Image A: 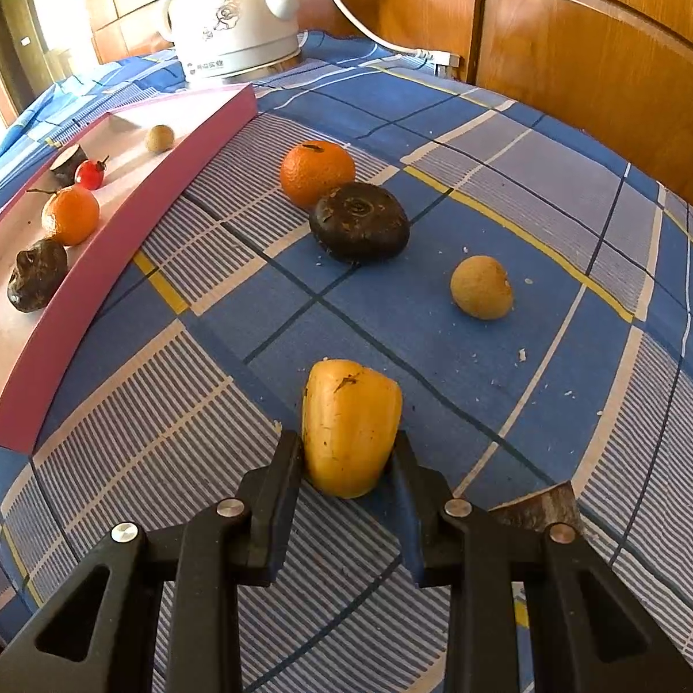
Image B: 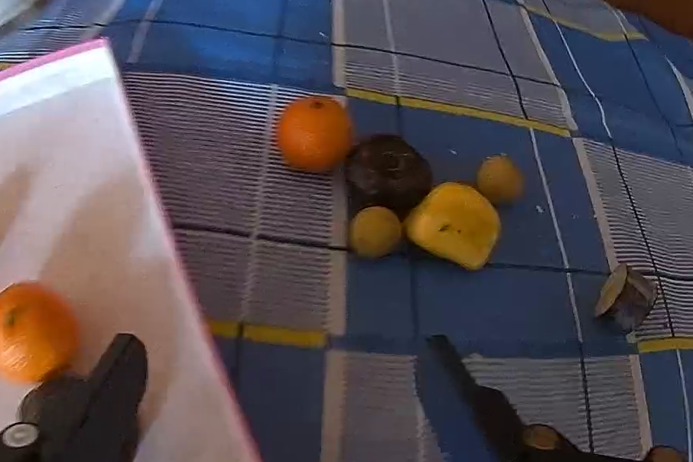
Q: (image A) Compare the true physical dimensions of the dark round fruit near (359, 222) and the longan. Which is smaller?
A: The longan.
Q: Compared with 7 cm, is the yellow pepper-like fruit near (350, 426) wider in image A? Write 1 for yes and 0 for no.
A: 0
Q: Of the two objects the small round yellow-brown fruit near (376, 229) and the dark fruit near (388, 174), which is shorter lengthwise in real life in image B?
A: The small round yellow-brown fruit.
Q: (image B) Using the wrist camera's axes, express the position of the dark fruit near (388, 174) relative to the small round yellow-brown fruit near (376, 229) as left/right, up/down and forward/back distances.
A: Right by 1 cm, up by 3 cm, forward by 1 cm.
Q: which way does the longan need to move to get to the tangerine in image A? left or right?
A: Left.
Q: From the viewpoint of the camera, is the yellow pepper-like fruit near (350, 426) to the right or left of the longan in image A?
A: Left.
